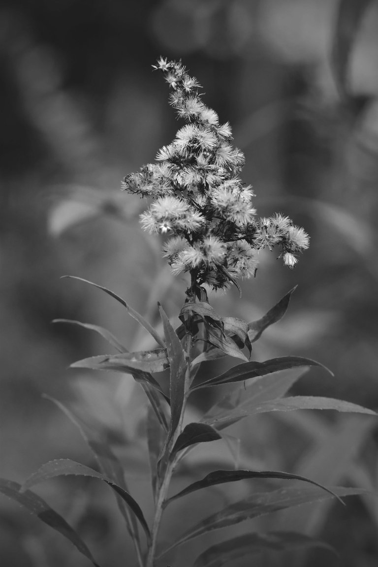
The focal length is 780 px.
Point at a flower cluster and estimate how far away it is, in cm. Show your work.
Pixel: (207, 197)
Edges: (153, 66), (239, 276)
Size in the image = √((239 − 153)² + (276 − 66)²) = 227 px
Physical size ≈ 8.4 cm
Depth = focal length × physical size ÷ size in the image = 780 × 8.4 ÷ 227 = 28.9 cm
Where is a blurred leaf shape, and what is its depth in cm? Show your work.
Pixel: (261, 508)
Edges: (160, 554), (366, 491)
Size in the image = √((366 − 160)² + (554 − 491)²) = 215 px
Physical size ≈ 8.6 cm
Depth = focal length × physical size ÷ size in the image = 780 × 8.6 ÷ 215 = 31.2 cm
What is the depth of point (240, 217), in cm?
27.9
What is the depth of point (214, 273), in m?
0.288
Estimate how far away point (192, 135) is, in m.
0.289
